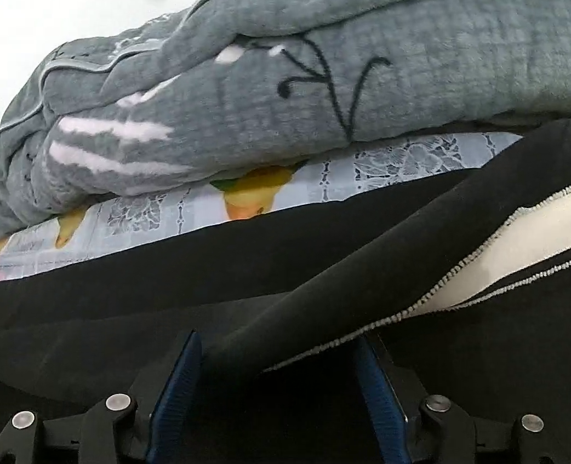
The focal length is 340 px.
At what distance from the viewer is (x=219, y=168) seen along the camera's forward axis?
248 mm

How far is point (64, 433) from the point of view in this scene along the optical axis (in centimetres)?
6.2

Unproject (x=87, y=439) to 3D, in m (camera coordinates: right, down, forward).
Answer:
(-0.046, 0.048, 0.058)

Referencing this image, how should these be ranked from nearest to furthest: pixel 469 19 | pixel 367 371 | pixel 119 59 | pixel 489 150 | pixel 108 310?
pixel 367 371
pixel 469 19
pixel 489 150
pixel 108 310
pixel 119 59

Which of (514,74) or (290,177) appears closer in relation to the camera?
(514,74)

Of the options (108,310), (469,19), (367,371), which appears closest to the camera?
(367,371)

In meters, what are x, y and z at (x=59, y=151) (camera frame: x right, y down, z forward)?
(-0.224, -0.084, 0.277)

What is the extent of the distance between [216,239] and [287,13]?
6.02 inches

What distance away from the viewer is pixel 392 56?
16.6 cm

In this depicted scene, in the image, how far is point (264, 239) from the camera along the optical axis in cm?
20.0

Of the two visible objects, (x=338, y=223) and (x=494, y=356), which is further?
(x=338, y=223)

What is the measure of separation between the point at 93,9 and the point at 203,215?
0.564 metres

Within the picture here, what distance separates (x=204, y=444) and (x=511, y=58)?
25.5 centimetres

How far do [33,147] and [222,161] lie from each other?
353mm

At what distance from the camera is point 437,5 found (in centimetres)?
14.5

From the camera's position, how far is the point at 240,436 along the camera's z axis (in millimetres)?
126

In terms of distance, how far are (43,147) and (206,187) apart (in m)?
0.218

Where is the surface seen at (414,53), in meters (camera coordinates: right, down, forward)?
(0.072, -0.100, 0.162)

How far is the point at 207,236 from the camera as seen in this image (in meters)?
0.219

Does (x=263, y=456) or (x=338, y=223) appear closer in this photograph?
(x=263, y=456)

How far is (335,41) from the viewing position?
0.177 meters

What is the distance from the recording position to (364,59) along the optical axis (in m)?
0.172

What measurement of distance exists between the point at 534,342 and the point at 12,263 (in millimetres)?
568
